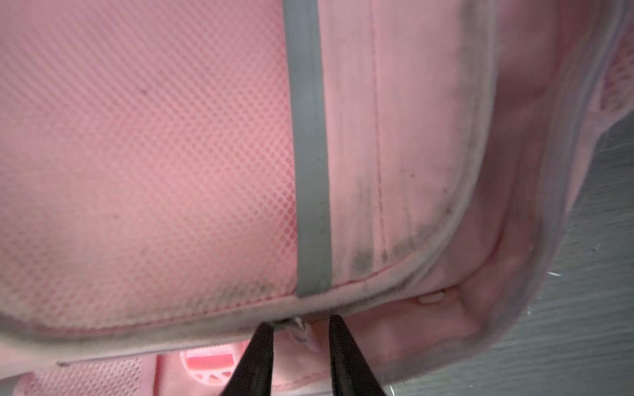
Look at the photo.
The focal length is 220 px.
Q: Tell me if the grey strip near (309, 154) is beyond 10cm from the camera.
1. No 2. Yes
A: 1.
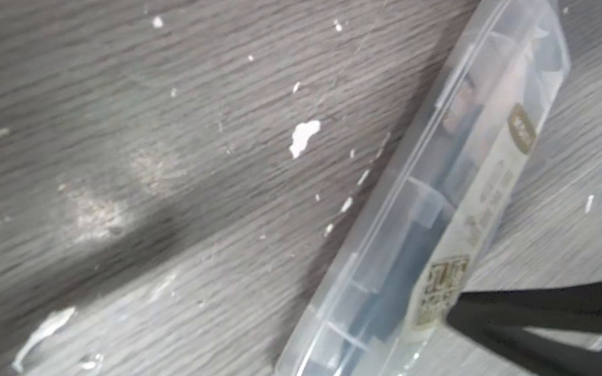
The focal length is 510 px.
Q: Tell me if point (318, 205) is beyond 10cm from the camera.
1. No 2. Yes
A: 2.
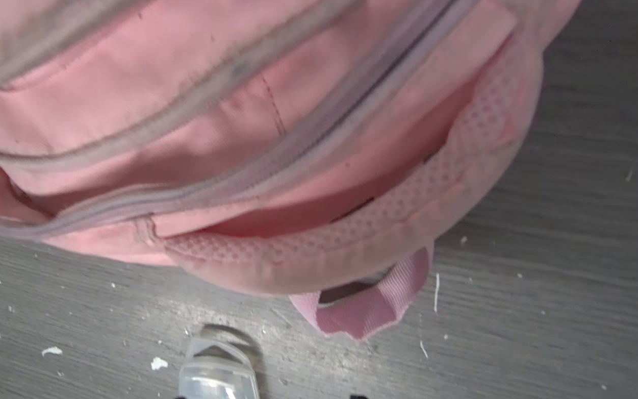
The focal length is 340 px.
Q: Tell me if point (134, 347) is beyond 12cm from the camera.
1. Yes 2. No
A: 1.
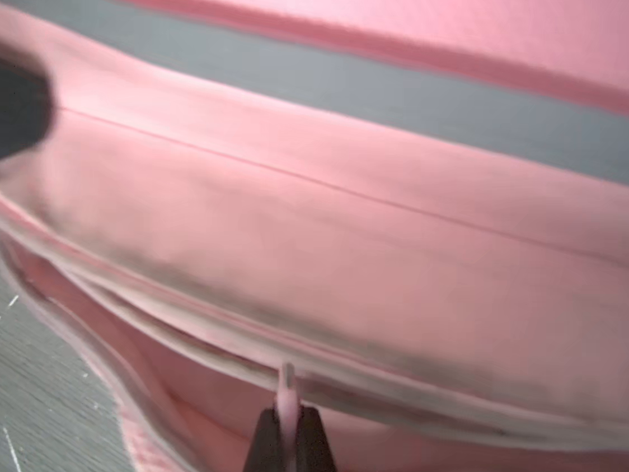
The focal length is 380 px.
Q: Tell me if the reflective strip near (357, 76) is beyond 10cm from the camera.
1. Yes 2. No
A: 2.
